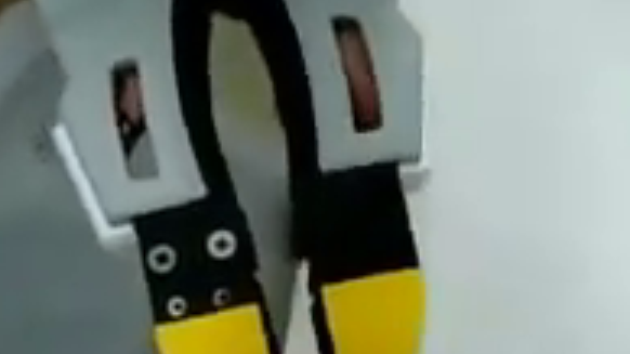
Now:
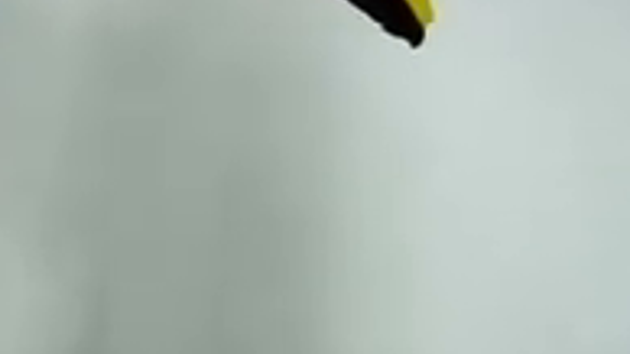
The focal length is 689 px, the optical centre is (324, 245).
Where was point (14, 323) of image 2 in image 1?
hidden
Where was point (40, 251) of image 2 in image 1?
hidden
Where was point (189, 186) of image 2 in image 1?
[518, 256]
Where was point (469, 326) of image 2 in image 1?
out of view
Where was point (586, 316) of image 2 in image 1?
out of view
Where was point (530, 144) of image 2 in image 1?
out of view
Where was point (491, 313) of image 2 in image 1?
out of view
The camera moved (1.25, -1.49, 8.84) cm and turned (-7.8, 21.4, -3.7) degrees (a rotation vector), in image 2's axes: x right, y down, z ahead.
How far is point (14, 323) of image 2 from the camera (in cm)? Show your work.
Same point in image 1: hidden, so can't triangulate
Depth by eye ~ 17.5 cm
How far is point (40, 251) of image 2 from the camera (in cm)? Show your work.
Same point in image 1: hidden, so can't triangulate
Depth by eye ~ 18.1 cm
